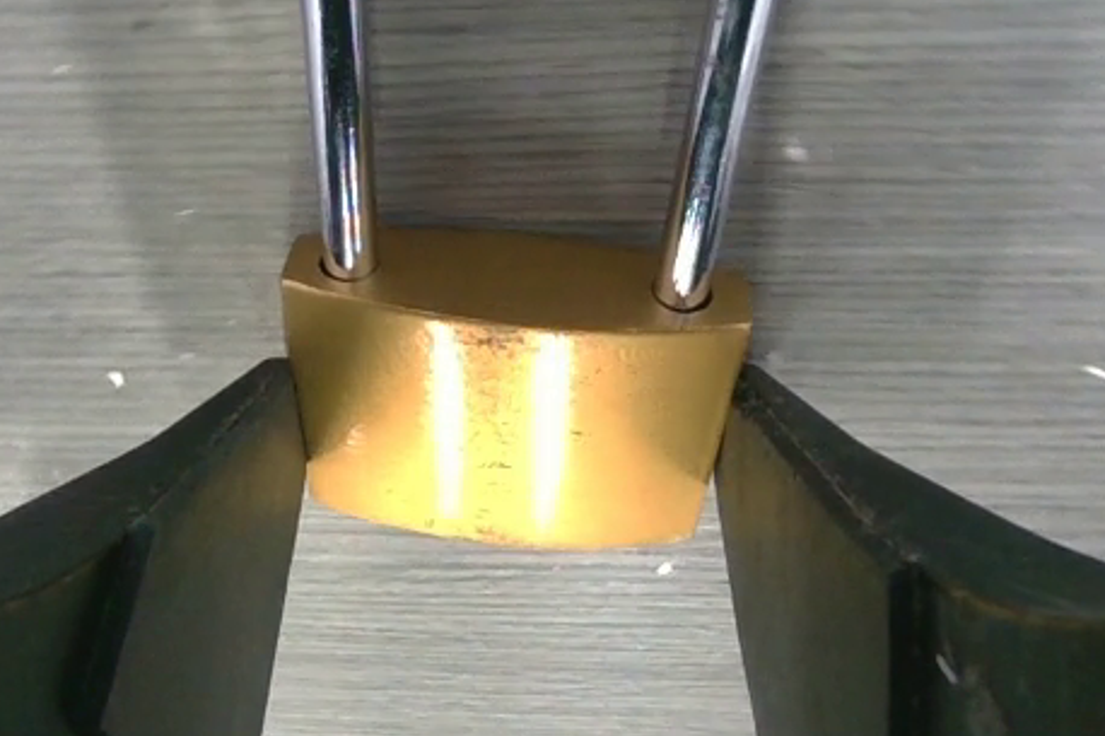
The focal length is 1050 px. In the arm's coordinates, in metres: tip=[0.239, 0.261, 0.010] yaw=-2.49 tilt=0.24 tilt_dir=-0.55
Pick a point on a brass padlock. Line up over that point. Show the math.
Brass padlock: pixel (515, 363)
Going straight down, the gripper lands at: (506, 387)
Error right in the image ≈ 0.003 m
Error up in the image ≈ 0.019 m
Image right, in the arm's axes = (cos(yaw), sin(yaw)) = (cos(-2.49), sin(-2.49)) = (-0.795, -0.606)
Image up, in the arm's axes = (-sin(yaw), cos(yaw)) = (0.606, -0.795)
Move = error right × image right + error up × image up = 0.003 × (-0.795, -0.606) + 0.019 × (0.606, -0.795) = (0.009, -0.017) m
New position = tip + move = (0.239, 0.261) + (0.009, -0.017) = (0.248, 0.244) m
Distance to move = √(0.009² + (-0.017)²) = 0.019 m
Lined up before moving (within 0.02 m)? 0.019 < 0.02, so yes
